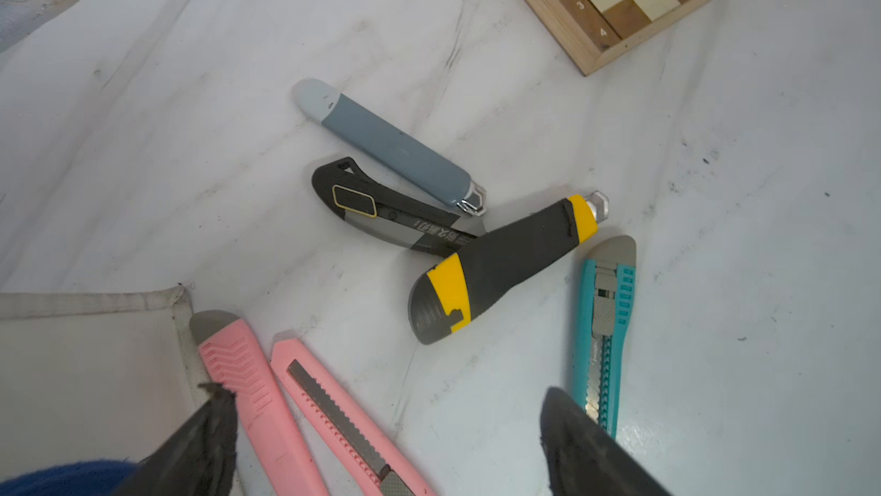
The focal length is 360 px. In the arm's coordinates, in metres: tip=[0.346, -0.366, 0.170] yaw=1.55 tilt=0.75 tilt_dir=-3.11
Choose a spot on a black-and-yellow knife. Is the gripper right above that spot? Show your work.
Black-and-yellow knife: pixel (497, 261)
Spot straight below the gripper: (403, 353)
Error right in the picture ≈ 0.063 m
Error up in the picture ≈ 0.055 m
Picture right, in the arm's axes = (cos(yaw), sin(yaw)) = (cos(1.55), sin(1.55)) = (0.021, 1.000)
Picture up, in the arm's axes = (-sin(yaw), cos(yaw)) = (-1.000, 0.021)
Move = error right × picture right + error up × picture up = 0.063 × (0.021, 1.000) + 0.055 × (-1.000, 0.021) = (-0.054, 0.064) m
Target = tip + move = (0.346, -0.366) + (-0.054, 0.064) = (0.292, -0.302) m
Length of the move = √((-0.054)² + 0.064²) = 0.084 m
Lined up (within 0.02 m)? 0.084 ≥ 0.02, so no
